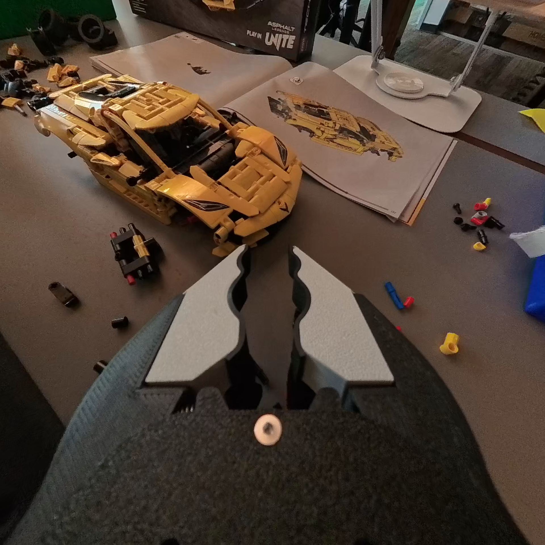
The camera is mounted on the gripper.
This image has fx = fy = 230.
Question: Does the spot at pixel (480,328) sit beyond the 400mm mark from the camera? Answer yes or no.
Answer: no

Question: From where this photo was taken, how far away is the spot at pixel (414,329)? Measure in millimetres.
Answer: 177mm

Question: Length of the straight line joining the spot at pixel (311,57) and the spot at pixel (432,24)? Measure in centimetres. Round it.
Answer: 351cm

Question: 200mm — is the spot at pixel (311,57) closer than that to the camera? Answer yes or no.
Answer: no

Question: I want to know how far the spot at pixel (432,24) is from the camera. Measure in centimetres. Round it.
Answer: 248cm

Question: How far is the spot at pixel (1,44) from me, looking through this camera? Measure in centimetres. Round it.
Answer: 38cm

